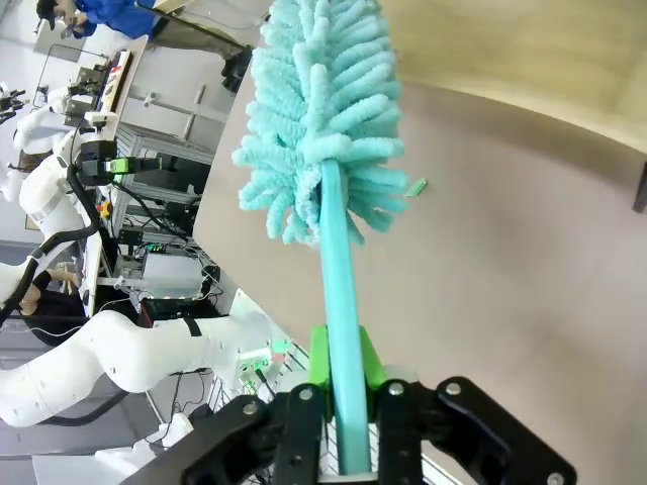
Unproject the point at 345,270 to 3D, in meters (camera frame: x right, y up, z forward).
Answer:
(0.007, -0.007, 0.127)

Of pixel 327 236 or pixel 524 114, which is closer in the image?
pixel 327 236

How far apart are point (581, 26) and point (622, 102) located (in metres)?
0.068

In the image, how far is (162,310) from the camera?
2023 millimetres

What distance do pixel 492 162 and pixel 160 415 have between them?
11.767 feet

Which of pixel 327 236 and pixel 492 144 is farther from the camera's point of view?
pixel 492 144

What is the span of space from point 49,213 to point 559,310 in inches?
34.56

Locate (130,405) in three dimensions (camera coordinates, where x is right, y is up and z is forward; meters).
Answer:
(-1.987, -1.585, 3.108)

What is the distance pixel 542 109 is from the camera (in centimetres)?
21.0

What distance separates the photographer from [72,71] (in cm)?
397.5

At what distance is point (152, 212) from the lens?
2.139m

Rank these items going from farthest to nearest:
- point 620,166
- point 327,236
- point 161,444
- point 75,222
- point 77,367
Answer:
point 161,444, point 75,222, point 77,367, point 620,166, point 327,236

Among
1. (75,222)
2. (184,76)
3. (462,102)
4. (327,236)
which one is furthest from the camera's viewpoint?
(184,76)

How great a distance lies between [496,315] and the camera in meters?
0.375

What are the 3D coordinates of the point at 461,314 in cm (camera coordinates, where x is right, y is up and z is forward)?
(16.1, -7.6, 40.5)

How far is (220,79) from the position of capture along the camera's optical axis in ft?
8.527

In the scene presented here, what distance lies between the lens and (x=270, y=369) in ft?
2.638

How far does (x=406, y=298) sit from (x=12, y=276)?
29.07 inches

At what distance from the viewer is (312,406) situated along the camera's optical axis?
0.346ft

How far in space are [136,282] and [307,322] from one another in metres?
1.866

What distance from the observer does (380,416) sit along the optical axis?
3.93 inches

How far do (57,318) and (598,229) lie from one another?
2628 mm

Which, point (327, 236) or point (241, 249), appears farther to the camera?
point (241, 249)
